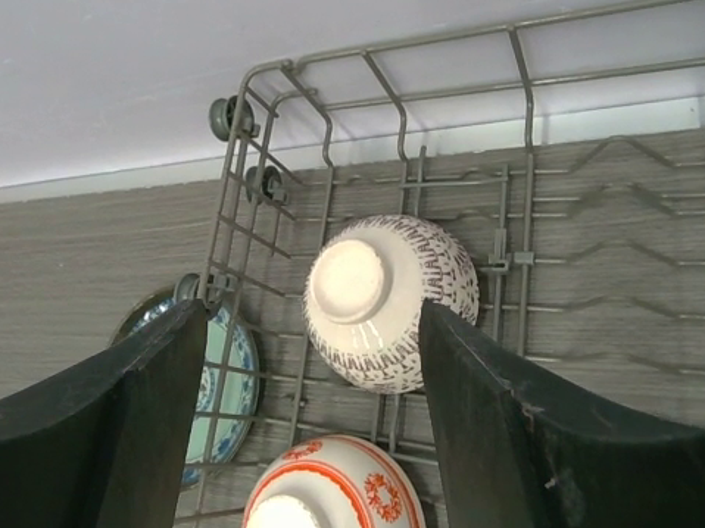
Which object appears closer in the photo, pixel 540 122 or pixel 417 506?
pixel 417 506

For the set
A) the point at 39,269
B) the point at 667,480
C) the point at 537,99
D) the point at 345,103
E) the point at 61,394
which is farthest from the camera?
the point at 39,269

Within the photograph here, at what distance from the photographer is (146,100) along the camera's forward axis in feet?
1.361

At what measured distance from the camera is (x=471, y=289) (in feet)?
1.119

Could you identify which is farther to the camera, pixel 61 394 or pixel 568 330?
pixel 568 330

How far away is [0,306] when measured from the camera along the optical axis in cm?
55.1

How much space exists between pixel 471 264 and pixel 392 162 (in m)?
0.103

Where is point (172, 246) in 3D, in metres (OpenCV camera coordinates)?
(-0.151, -0.015, 0.478)

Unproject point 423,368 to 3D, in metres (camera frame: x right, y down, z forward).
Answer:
(0.018, 0.026, 0.148)

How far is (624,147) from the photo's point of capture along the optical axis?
349 millimetres

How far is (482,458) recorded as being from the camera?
98mm

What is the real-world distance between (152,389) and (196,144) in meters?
0.404

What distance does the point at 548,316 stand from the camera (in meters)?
0.342

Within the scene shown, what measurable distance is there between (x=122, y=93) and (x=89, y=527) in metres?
0.390

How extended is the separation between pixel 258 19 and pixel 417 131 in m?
0.138

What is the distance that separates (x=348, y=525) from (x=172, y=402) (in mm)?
212

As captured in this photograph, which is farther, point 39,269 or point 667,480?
point 39,269

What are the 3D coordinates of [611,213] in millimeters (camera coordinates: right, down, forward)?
(150, -29, 342)

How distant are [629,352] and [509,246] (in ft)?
0.291

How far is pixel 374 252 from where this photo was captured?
0.320 m

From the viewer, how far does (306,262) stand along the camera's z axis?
42.0 centimetres

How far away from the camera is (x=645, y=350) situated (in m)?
0.318

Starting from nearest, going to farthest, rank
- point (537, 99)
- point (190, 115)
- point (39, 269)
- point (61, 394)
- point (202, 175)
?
point (61, 394) < point (537, 99) < point (190, 115) < point (202, 175) < point (39, 269)
